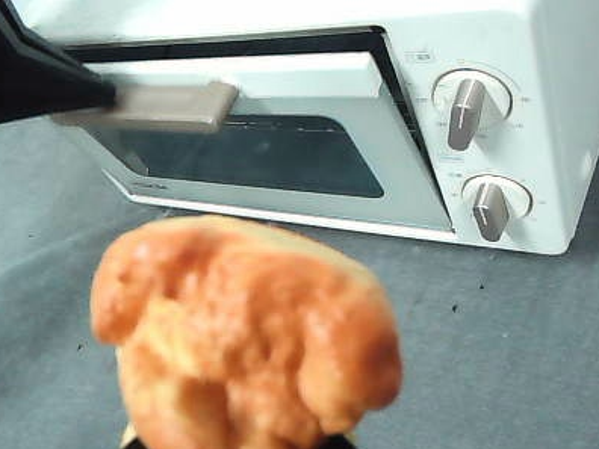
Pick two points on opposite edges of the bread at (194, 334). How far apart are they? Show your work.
Physical span ≈ 4.1 cm
Opposite edges: (98, 267), (337, 434)
Apparent span = √((337 − 98)² + (434 − 267)²) = 292 px
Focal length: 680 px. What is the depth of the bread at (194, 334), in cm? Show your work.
Distance from the camera = focal length × physical span ÷ apparent span = 680 × 4.1 ÷ 292 = 9.5 cm
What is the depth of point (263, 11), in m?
0.349
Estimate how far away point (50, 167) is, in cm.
74.7
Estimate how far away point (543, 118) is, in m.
0.315
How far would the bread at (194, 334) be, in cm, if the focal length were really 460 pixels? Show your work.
Distance from the camera = focal length × physical span ÷ apparent span = 460 × 4.1 ÷ 292 = 6.5 cm
